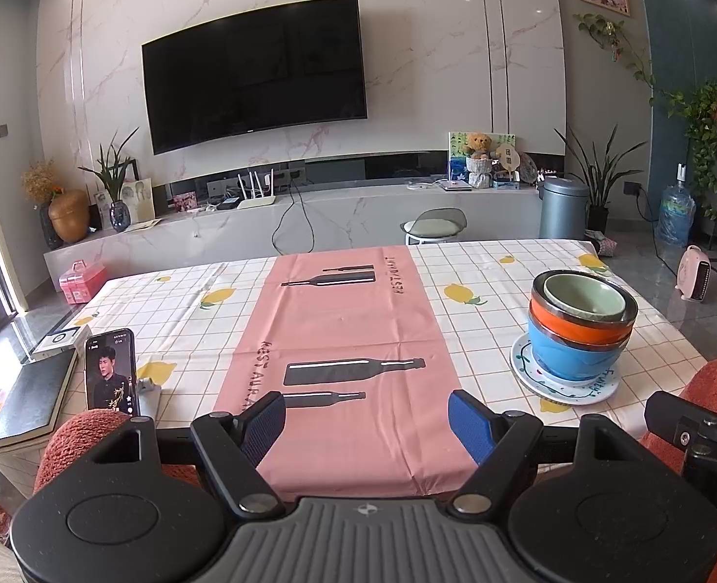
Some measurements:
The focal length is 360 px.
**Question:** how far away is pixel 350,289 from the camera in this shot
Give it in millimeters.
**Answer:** Estimated at 615 millimeters.

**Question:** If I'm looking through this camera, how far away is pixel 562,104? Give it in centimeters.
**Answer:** 164.0 centimeters or so.

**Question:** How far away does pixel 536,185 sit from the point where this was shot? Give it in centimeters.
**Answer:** 177.8 centimeters or so.

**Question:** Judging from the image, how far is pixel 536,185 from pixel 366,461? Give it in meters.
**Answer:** Close to 1.915 meters.

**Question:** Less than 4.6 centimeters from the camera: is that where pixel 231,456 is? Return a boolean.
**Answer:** False

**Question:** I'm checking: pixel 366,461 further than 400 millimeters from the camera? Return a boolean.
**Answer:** False

